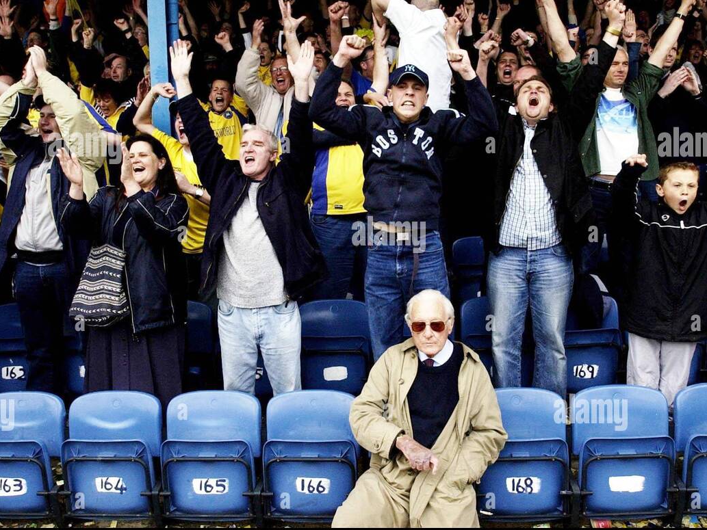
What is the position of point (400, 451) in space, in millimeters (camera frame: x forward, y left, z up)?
(3699, -196, -782)

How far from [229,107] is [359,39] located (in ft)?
7.17

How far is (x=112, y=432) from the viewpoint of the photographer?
411cm

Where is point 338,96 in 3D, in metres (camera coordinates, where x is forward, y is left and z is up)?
(5.24, 0.09, 1.00)

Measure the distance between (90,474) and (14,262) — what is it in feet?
5.49

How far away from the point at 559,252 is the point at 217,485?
1.98 m

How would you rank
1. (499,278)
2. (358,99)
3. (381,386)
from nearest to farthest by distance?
(381,386) → (499,278) → (358,99)

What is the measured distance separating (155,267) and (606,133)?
2.61 m

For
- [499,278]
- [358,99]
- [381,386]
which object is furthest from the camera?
[358,99]

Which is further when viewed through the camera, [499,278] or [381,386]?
[499,278]

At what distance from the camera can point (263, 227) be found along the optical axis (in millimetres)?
4326

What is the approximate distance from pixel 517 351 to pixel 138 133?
2.25 meters

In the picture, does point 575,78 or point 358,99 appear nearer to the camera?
point 575,78

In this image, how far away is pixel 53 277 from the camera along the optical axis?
4787 millimetres

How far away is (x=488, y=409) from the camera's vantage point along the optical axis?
3.70 meters

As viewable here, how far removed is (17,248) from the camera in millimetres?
4799

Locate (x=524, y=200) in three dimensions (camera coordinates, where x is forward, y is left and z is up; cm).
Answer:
(438, -86, 32)

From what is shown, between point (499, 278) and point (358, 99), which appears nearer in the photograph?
point (499, 278)

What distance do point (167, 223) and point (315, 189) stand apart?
3.73 feet

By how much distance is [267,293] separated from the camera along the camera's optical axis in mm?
4309

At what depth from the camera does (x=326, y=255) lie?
16.9 feet

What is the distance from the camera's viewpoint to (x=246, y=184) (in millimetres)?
4373

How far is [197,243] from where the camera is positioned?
5.26 m
